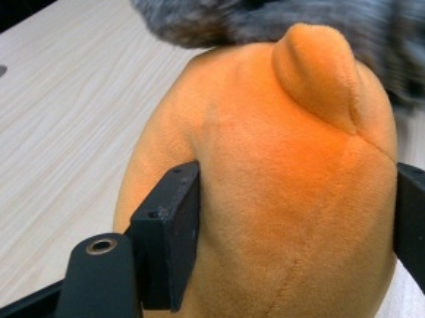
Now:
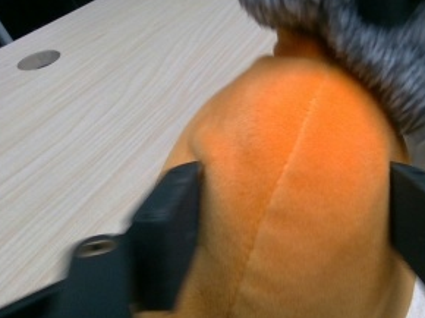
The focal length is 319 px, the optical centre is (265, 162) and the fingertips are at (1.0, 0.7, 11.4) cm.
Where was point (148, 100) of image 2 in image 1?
[100, 107]
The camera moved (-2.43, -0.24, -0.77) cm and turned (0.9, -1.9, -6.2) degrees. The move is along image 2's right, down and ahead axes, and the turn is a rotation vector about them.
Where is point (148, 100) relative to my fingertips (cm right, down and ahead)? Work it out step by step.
Same point in image 1: (100, 107)
Lens distortion: small
Without the rotation = (100, 107) rotated by (-0.9, 1.9, 6.2) degrees = (120, 96)
Shift in x = 120 − 148 = -28 px
Pixels from centre = 120 − 265 = -145 px
Depth = (focal length × move right − pixels from centre × move ahead) / shift = (319 × (-2.43) − (-145) × (-0.77)) / (-28) = (-775.17 − 111.65) / (-28) = -886.82 / (-28) = 31.7 cm
Right of the camera = (x − centre x) × depth / focal length = (148 − 265) × 31.7 / 319 = -11.6 cm
Down from the camera = (y − centre y) × depth / focal length = (100 − 162) × 31.7 / 319 = -6.2 cm
Offset = (right, down, depth) − fingertips = (-11.6, -6.2, 31.7) − (1.0, 0.7, 11.4) = (-12.6, -6.9, 20.3) cm
Between the fingers? no
